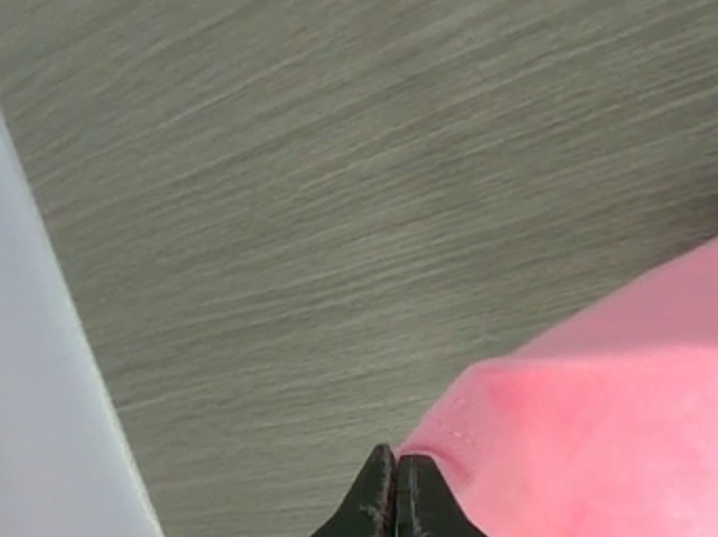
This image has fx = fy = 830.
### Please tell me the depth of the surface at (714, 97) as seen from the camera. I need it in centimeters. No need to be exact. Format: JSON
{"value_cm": 27}

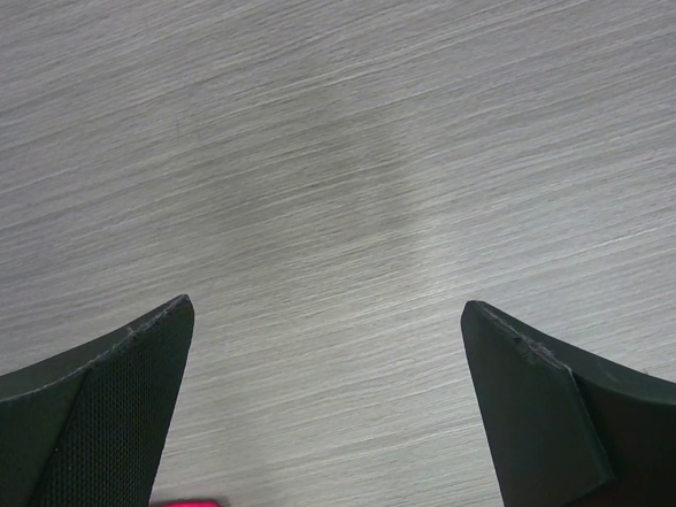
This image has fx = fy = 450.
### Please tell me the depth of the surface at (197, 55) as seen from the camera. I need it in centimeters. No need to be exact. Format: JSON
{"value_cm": 31}

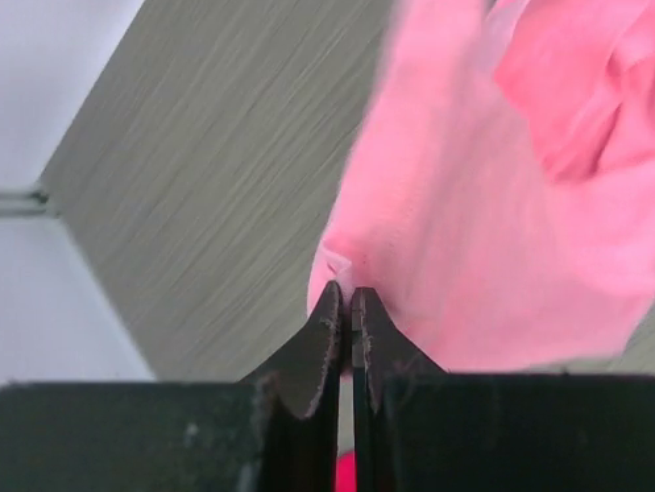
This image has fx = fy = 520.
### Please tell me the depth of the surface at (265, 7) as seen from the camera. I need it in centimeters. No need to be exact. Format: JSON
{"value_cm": 46}

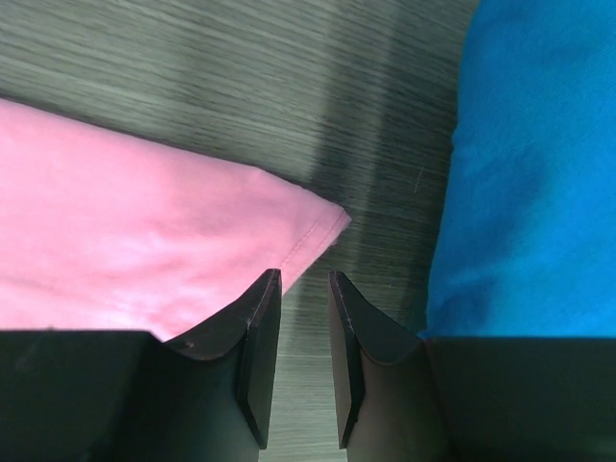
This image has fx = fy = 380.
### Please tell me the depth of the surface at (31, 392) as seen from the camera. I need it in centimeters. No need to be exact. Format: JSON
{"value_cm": 3}

